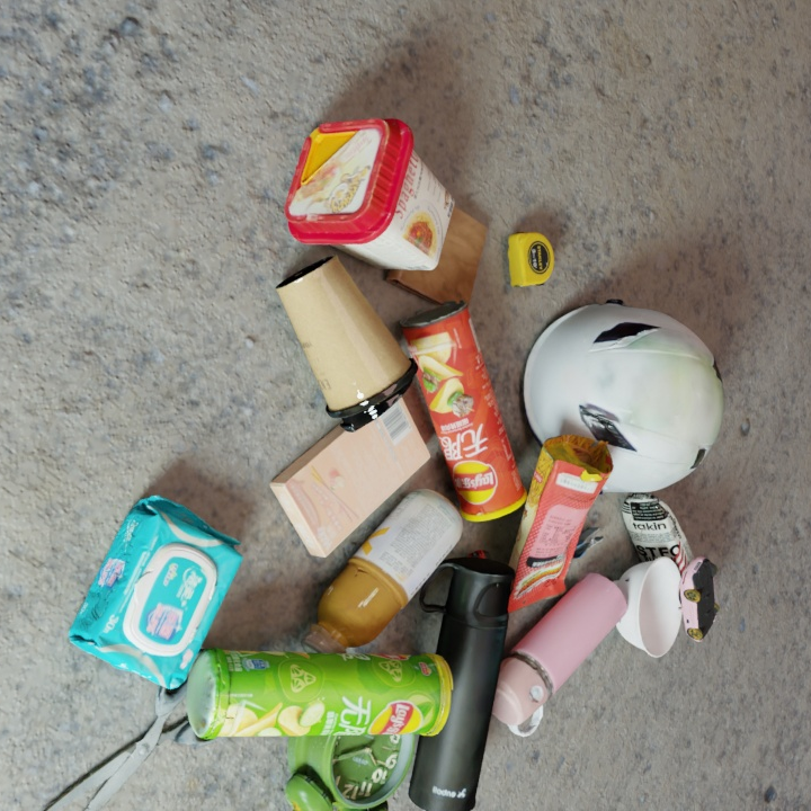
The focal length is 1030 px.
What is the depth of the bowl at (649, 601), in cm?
124.2
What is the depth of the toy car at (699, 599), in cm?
125.7
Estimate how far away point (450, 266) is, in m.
1.03
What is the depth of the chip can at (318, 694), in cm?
87.2
